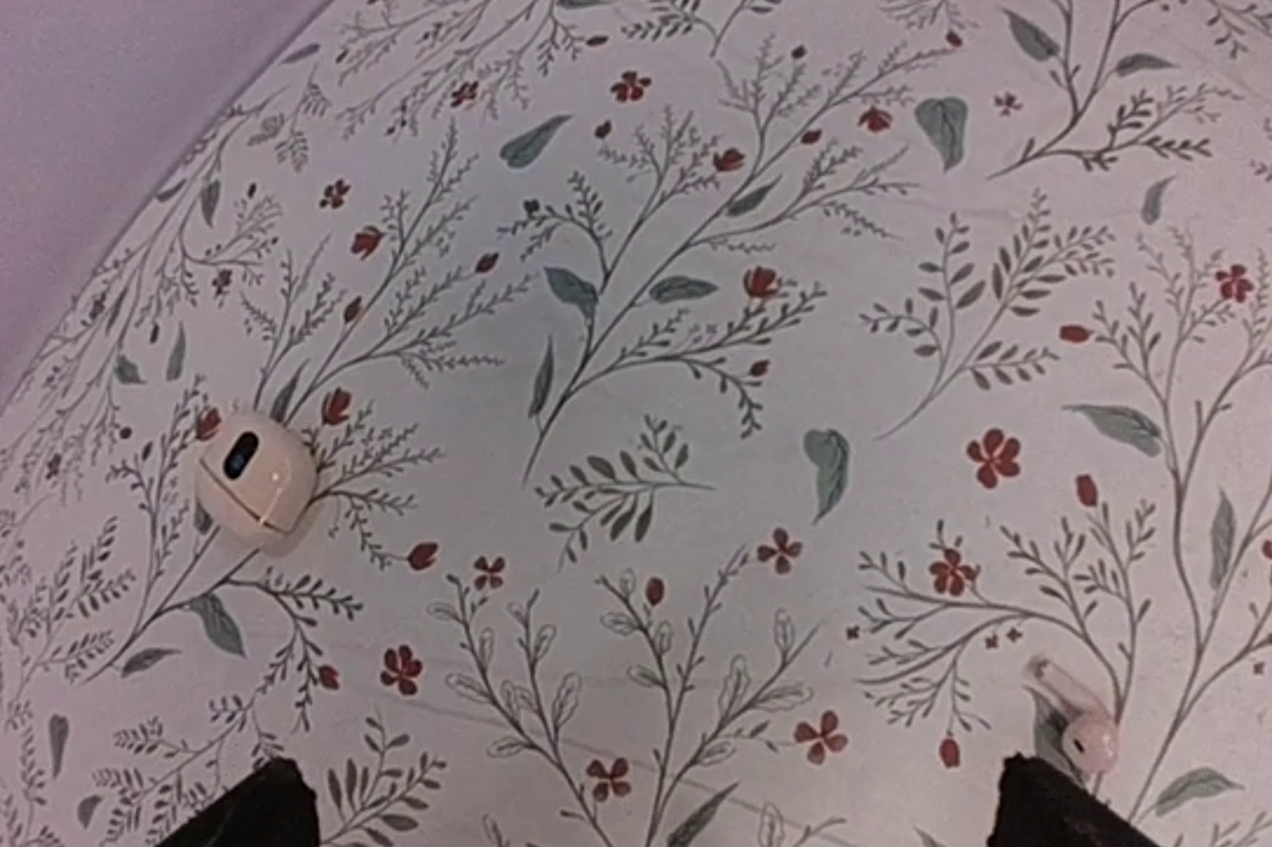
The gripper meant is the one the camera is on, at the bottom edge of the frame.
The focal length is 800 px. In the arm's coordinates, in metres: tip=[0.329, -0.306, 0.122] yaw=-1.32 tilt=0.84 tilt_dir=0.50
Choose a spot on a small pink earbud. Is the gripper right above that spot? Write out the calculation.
Small pink earbud: at (1083, 737)
Where the gripper would land: (775, 752)
Gap right in the image ≈ 0.085 m
Gap up in the image ≈ -0.002 m
Image right, in the arm's axes = (cos(yaw), sin(yaw)) = (cos(-1.32), sin(-1.32)) = (0.248, -0.969)
Image up, in the arm's axes = (-sin(yaw), cos(yaw)) = (0.969, 0.248)
Move = gap right · image right + gap up · image up = 0.085 · (0.248, -0.969) + (-0.002) · (0.969, 0.248) = (0.019, -0.083) m
Target = tip + move = (0.329, -0.306) + (0.019, -0.083) = (0.348, -0.389) m
Length of the move = √(0.019² + (-0.083)²) = 0.085 m
Lined up (within 0.02 m)? 0.085 ≥ 0.02, so no
